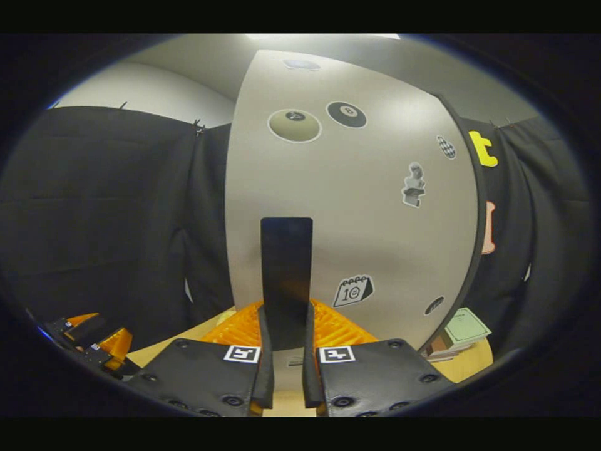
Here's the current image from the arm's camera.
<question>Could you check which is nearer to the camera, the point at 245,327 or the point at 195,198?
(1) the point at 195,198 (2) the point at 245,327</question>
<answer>(2)</answer>
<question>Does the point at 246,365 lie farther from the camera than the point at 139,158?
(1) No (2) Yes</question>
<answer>(1)</answer>
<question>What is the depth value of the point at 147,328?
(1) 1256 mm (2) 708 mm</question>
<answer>(2)</answer>
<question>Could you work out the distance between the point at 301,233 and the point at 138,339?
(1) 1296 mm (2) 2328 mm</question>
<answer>(1)</answer>
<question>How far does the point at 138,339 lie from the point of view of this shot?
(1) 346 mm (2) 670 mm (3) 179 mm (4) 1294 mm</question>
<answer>(2)</answer>
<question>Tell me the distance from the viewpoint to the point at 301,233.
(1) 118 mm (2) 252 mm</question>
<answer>(1)</answer>
